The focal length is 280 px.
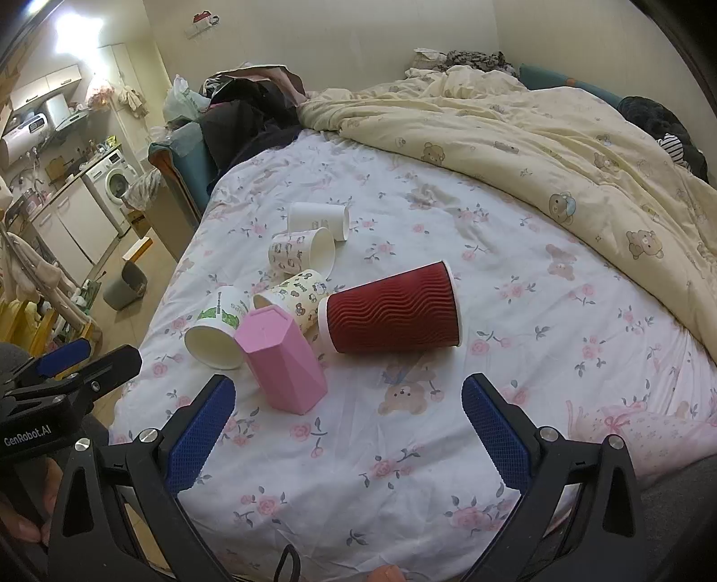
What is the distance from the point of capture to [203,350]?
27.6cm

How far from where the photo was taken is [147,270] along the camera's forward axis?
138.0 centimetres

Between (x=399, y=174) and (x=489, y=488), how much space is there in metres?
0.56

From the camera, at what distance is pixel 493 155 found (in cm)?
42.2

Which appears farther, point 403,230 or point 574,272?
point 403,230

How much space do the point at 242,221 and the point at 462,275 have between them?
409 millimetres

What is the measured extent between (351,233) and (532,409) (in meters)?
0.35

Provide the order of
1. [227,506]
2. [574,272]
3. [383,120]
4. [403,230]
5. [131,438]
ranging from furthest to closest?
[383,120] > [403,230] > [574,272] > [131,438] > [227,506]

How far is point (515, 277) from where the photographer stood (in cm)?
31.4

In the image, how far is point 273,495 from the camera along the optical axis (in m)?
0.18

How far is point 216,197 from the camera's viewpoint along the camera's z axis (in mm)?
582

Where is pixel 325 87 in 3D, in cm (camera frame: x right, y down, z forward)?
(-17.2, -115.1, 125.2)

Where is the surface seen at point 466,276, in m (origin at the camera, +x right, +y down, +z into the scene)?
(0.139, -0.019, 0.339)

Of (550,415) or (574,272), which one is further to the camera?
(574,272)

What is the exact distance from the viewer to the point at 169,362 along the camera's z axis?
0.29 metres

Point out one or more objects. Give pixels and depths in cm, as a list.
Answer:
- pink hexagonal cup [281,361]: 20.7 cm
- cream duvet [562,147]: 43.3 cm
- red ribbed cup [393,309]: 24.2 cm
- bed [404,485]: 18.2 cm

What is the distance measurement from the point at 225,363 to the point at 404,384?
0.665ft

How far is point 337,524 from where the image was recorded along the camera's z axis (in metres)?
0.16
